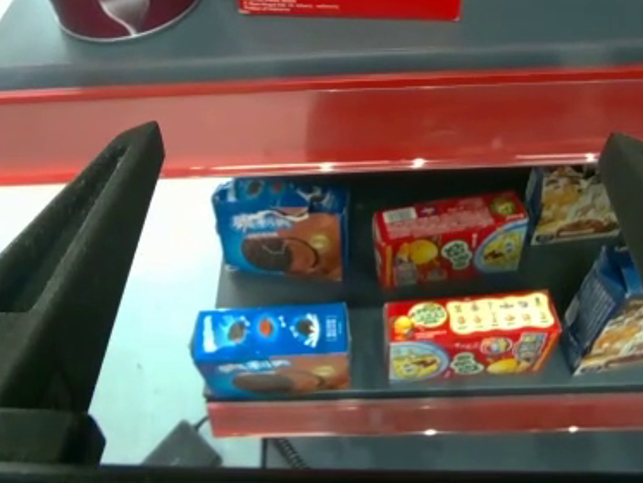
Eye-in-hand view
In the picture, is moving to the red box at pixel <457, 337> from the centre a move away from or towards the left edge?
Away from
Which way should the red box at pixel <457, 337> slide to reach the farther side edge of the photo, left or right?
Left
